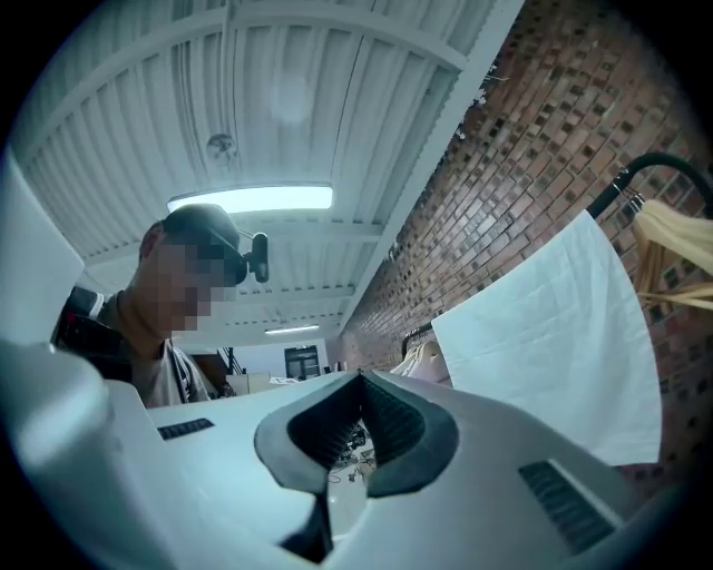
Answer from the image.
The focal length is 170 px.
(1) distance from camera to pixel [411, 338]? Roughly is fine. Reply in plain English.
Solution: Roughly 0.7 meters from the viewpoint.
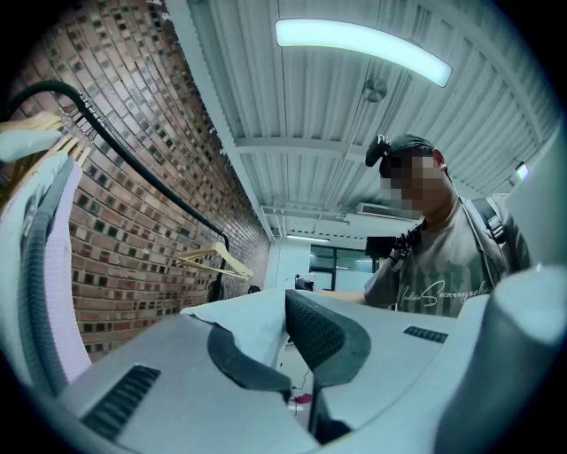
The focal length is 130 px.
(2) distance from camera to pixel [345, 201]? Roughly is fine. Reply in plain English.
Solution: Roughly 2.6 meters from the viewpoint.
